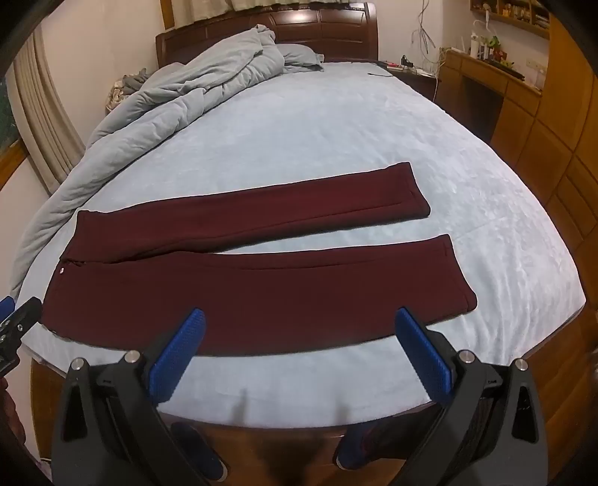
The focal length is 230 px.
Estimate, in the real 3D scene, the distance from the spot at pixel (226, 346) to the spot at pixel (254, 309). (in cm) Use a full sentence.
The segment joining the spot at pixel (226, 346) and the spot at pixel (254, 309) has a length of 6.3 centimetres.
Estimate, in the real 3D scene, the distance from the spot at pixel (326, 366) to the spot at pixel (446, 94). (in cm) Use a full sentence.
The segment joining the spot at pixel (326, 366) and the spot at pixel (446, 94) has a length of 215.0 centimetres.
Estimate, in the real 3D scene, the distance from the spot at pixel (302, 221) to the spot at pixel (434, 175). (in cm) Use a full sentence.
The segment joining the spot at pixel (302, 221) and the spot at pixel (434, 175) has a length of 32.1 centimetres.
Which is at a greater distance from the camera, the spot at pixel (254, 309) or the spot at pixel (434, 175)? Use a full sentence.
Out of the spot at pixel (254, 309) and the spot at pixel (434, 175), the one further from the camera is the spot at pixel (434, 175).
